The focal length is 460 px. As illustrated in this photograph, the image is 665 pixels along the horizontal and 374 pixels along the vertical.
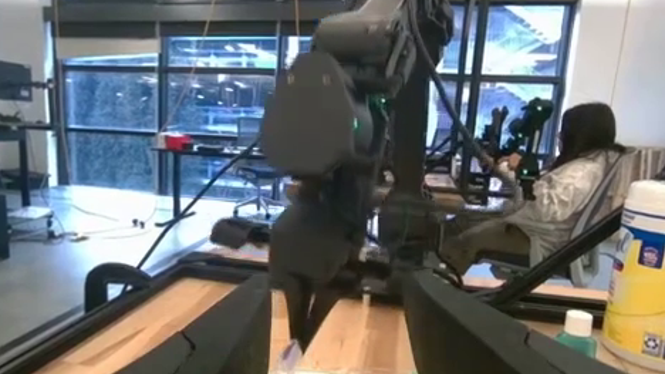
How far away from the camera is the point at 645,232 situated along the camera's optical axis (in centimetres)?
54.5

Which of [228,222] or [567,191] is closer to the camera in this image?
[228,222]

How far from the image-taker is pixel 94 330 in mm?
533

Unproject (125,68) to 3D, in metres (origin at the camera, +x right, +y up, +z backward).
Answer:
(-2.271, 1.293, -4.955)

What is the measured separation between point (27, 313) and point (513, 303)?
2705 millimetres

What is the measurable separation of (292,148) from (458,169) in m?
2.26

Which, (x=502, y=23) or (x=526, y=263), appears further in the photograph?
(x=502, y=23)

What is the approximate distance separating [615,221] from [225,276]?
1.887ft

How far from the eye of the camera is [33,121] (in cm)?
398.6

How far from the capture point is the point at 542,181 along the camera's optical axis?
82.45 inches

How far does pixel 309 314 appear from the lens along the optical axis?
36.9 cm

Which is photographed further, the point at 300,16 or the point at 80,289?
the point at 300,16

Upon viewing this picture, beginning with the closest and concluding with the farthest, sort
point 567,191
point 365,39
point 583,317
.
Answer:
point 365,39, point 583,317, point 567,191

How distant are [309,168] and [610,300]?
505mm

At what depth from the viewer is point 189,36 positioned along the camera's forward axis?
4851mm

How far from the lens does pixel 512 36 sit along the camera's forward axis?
4375 millimetres

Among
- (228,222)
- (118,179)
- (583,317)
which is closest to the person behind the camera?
(228,222)

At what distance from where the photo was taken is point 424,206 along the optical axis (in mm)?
653

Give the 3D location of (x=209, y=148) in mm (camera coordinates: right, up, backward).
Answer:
(-1207, 373, -4457)

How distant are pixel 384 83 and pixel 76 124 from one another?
221.53 inches

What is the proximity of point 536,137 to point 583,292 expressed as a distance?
170.8cm

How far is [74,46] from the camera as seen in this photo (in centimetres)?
498.1

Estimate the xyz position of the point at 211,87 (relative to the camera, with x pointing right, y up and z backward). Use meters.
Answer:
(-1.299, 1.056, -4.878)
